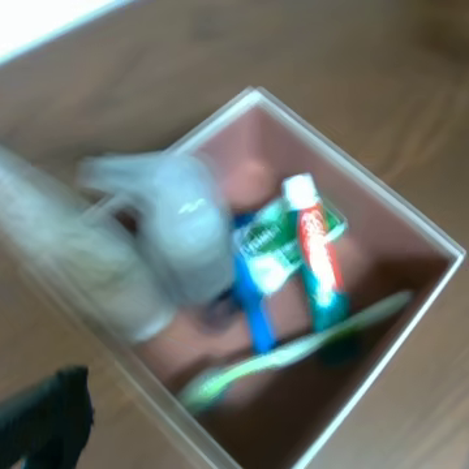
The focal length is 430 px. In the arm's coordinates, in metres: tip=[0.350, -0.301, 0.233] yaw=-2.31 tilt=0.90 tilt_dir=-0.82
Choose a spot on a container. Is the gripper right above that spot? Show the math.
Container: pixel (269, 427)
Where the gripper would land: (251, 416)
Gap right in the image: about 0.012 m
Gap up in the image: about -0.006 m
Image right, in the arm's axes = (cos(yaw), sin(yaw)) = (cos(-2.31), sin(-2.31)) = (-0.674, -0.739)
Image up, in the arm's axes = (-sin(yaw), cos(yaw)) = (0.739, -0.674)
Move = gap right * image right + gap up * image up = 0.012 * (-0.674, -0.739) + (-0.006) * (0.739, -0.674) = (-0.013, -0.005) m
Goal = tip + move = (0.350, -0.301) + (-0.013, -0.005) = (0.337, -0.306) m
Distance to move = sqrt((-0.013)^2 + (-0.005)^2) = 0.014 m
Lined up (within 0.02 m)? 0.014 < 0.02, so yes
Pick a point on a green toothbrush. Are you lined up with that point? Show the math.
Green toothbrush: pixel (201, 392)
Where the gripper would land: (251, 416)
Gap right in the image: about -0.035 m
Gap up in the image: about 0.015 m
Image right, in the arm's axes = (cos(yaw), sin(yaw)) = (cos(-2.31), sin(-2.31)) = (-0.674, -0.739)
Image up, in the arm's axes = (-sin(yaw), cos(yaw)) = (0.739, -0.674)
Move = gap right * image right + gap up * image up = -0.035 * (-0.674, -0.739) + 0.015 * (0.739, -0.674) = (0.035, 0.016) m
Goal = tip + move = (0.350, -0.301) + (0.035, 0.016) = (0.385, -0.285) m
Distance to move = sqrt(0.035^2 + 0.016^2) = 0.038 m
Lined up (within 0.02 m)? 0.038 >= 0.02, so no
